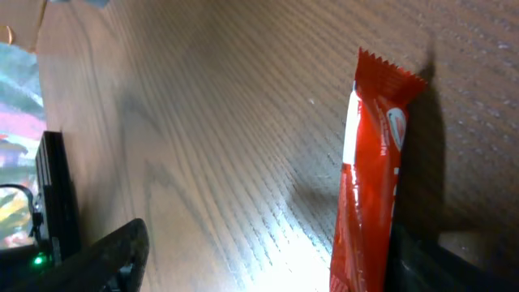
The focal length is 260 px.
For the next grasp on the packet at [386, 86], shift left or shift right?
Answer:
right
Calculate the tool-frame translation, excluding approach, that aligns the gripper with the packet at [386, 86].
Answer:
right: 4.0 cm, up: 5.4 cm
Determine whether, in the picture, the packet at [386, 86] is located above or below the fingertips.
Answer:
above
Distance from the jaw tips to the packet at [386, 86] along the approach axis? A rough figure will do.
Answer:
~1 centimetre
